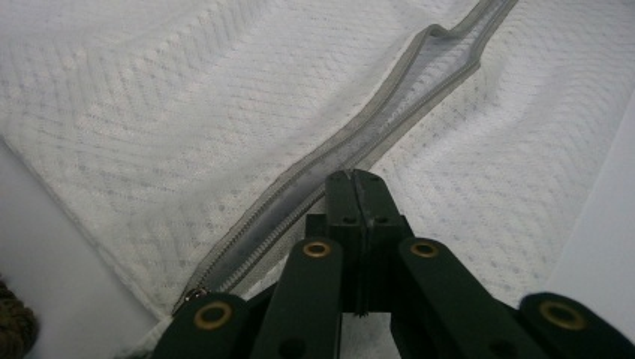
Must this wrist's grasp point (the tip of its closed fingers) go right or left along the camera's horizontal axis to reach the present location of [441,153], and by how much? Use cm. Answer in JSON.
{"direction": "right", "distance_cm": 4.2}

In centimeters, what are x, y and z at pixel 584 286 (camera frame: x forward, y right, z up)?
(11.0, 9.1, -3.6)

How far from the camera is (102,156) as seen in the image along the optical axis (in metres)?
0.12

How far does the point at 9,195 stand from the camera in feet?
0.38

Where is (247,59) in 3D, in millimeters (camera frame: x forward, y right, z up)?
(152, -33, 57)

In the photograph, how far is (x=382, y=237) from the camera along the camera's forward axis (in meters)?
0.07

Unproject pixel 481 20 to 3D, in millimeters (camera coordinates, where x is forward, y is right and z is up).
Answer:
(173, 88, 86)

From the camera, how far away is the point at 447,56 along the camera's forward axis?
15.7 centimetres

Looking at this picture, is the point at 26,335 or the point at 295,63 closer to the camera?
the point at 26,335

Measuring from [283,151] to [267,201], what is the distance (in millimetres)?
23

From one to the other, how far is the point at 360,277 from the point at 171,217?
0.07 m

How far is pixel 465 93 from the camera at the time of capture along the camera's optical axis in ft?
0.48

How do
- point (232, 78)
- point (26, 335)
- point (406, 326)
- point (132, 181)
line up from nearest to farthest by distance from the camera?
1. point (406, 326)
2. point (26, 335)
3. point (132, 181)
4. point (232, 78)

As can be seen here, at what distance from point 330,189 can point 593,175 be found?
115mm

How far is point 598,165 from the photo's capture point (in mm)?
134

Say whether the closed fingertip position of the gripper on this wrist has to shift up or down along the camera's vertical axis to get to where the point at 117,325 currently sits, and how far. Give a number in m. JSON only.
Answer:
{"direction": "down", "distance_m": 0.036}

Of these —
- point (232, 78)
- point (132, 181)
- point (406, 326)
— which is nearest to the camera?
point (406, 326)

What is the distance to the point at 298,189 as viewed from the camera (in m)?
0.11

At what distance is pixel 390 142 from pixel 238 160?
6.1cm

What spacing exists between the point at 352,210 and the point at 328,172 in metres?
0.03

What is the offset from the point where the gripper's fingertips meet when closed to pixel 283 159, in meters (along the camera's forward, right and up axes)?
(0.007, -0.022, 0.015)

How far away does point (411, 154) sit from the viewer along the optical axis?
0.13 meters

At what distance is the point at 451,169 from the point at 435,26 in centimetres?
7.7

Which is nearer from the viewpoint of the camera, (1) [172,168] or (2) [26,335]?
(2) [26,335]

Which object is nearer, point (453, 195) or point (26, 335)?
point (26, 335)

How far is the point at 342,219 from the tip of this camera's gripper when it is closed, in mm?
35

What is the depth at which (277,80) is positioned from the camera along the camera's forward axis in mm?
146
